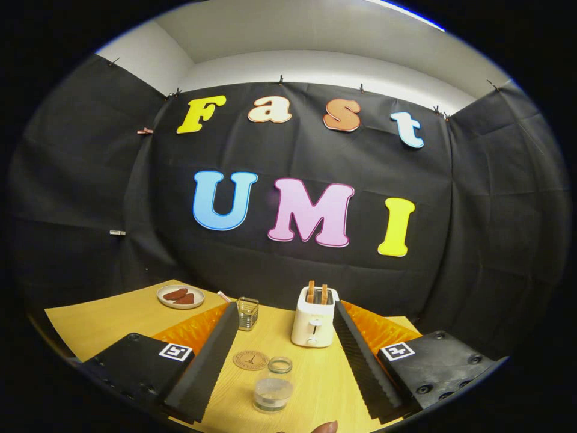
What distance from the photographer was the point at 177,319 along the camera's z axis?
483 millimetres

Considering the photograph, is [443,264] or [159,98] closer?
[443,264]

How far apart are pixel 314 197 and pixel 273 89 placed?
2.526 feet

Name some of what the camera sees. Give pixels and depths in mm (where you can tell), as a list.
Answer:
- glossy white toaster [314,323]: 424 mm
- small clear cup [280,364]
- bottle [273,393]
- pale wooden table [103,322]

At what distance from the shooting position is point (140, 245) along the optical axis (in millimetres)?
852

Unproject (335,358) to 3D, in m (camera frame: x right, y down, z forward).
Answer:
(0.128, 0.441, 0.391)

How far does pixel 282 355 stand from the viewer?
0.39 meters

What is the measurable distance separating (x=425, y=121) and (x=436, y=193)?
52.0 centimetres

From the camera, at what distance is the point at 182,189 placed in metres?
0.88

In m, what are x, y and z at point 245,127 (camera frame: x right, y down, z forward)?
(-0.216, -0.514, 0.884)

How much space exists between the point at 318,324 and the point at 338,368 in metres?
0.16

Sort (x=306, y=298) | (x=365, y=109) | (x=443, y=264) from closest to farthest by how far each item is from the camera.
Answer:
(x=306, y=298) < (x=443, y=264) < (x=365, y=109)

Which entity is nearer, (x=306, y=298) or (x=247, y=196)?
(x=306, y=298)

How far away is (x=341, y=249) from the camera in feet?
2.61

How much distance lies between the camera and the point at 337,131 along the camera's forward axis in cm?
85.0

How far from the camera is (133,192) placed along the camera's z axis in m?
0.85

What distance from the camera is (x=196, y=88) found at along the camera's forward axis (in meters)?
0.97

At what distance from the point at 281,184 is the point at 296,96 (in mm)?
600
